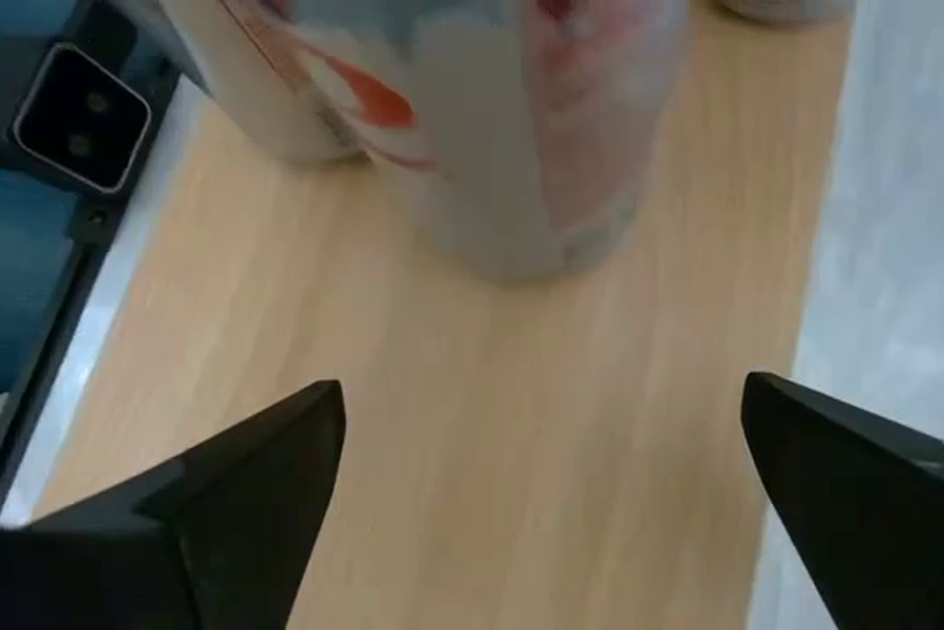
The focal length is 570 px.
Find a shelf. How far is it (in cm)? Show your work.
Pixel: (458, 385)
Endpoints: (146, 248), (791, 364)
Span in pixels = sqrt((791 - 146)**2 + (364 - 248)**2) = 655 px
Actual span ~ 19.2 cm
Distance = focal length * actual span / span in pixels = 570 * 19.2 / 655 = 16.7 cm
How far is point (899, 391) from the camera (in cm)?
17.9
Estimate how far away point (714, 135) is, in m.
0.161
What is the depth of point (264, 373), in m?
0.165
